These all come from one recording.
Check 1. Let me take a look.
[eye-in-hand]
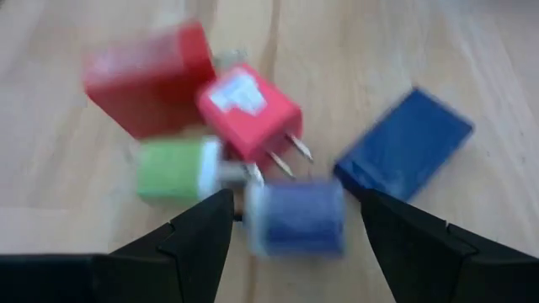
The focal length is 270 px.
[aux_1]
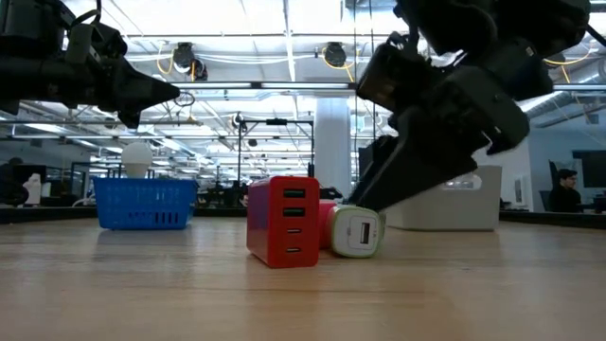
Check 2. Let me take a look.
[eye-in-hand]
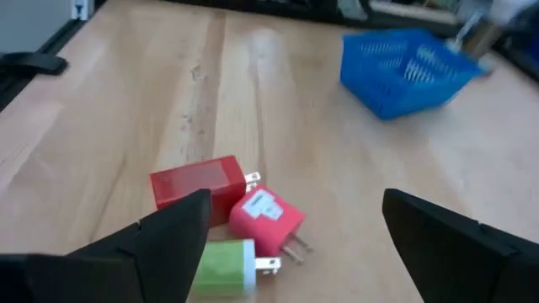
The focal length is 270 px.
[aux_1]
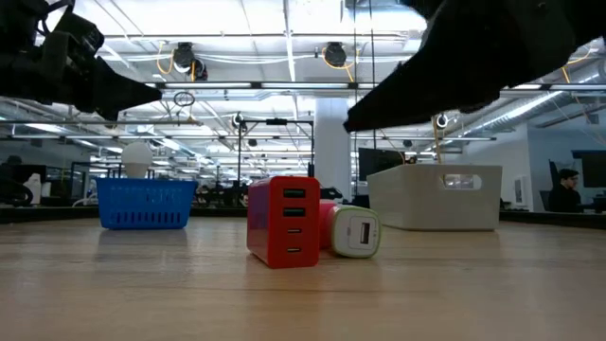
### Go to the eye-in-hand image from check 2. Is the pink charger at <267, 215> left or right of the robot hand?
left

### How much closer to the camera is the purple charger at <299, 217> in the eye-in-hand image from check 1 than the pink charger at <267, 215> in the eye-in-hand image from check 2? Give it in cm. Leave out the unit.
7.2

